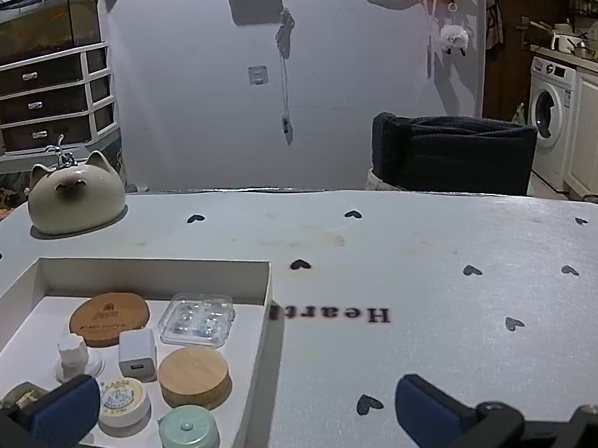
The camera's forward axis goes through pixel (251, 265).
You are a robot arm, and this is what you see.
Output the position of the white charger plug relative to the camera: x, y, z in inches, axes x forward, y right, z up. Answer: (17.2, -4.4, -3.5)
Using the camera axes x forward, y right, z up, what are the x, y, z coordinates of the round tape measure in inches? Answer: (15.3, -4.6, -4.9)
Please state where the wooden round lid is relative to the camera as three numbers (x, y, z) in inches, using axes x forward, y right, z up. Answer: (16.2, -2.1, -4.2)
